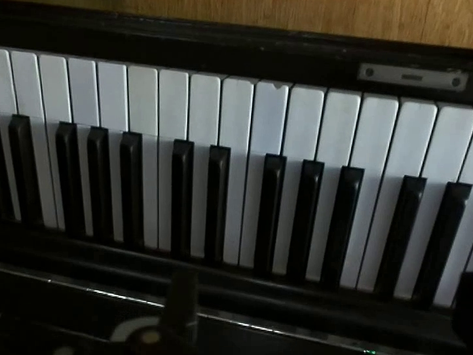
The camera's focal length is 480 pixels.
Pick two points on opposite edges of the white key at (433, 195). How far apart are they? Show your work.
True span ≈ 14.4 cm
Edge pixels: (405, 298), (459, 106)
Apparent span = √((459 − 405)² + (298 − 106)²) = 199 px
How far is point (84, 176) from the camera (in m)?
0.389
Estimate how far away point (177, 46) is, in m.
0.346
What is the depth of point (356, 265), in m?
0.365
